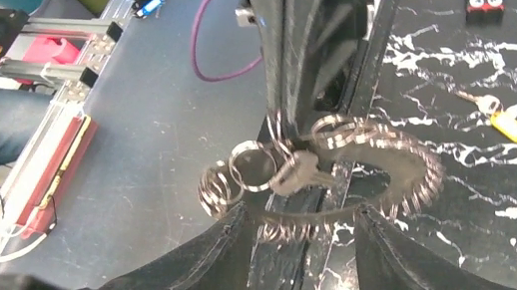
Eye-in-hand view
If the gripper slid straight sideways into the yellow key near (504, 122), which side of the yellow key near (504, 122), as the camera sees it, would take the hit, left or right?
left

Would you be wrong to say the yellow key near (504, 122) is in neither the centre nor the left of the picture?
no

